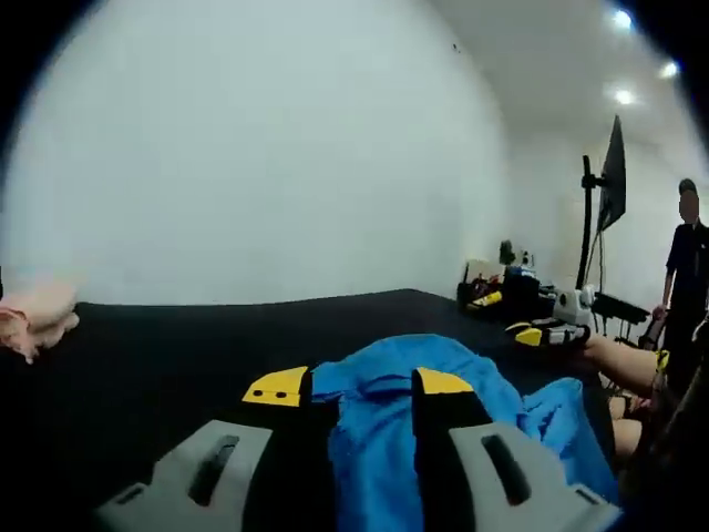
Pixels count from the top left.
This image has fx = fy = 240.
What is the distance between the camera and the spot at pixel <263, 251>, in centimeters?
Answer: 48.6 centimeters
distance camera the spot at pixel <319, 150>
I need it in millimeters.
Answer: 522 millimeters
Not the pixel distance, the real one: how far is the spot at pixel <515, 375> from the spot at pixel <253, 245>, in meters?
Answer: 0.554 meters
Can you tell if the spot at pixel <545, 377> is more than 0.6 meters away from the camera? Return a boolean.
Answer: false
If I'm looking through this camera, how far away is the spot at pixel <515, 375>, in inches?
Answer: 11.0 inches
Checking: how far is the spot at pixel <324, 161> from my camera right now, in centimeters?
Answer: 53.9 centimeters
